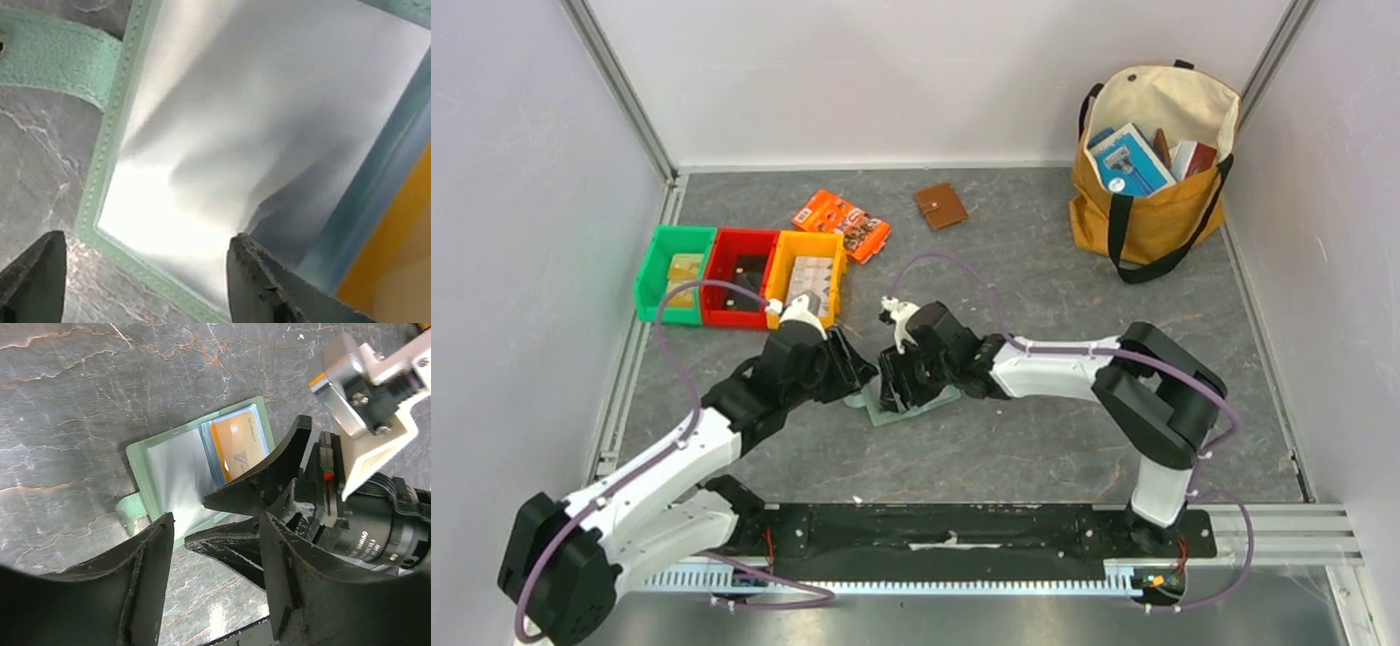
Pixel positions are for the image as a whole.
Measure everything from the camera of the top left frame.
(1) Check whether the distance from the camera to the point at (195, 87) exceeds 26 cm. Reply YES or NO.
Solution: NO
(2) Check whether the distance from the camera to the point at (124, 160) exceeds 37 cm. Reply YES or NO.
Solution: NO
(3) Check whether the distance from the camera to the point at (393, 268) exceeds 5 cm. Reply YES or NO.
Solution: YES
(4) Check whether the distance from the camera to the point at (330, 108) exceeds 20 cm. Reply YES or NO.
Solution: NO
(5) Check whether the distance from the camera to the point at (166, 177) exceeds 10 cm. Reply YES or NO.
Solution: YES
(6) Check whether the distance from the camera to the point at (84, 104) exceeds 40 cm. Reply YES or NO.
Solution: NO
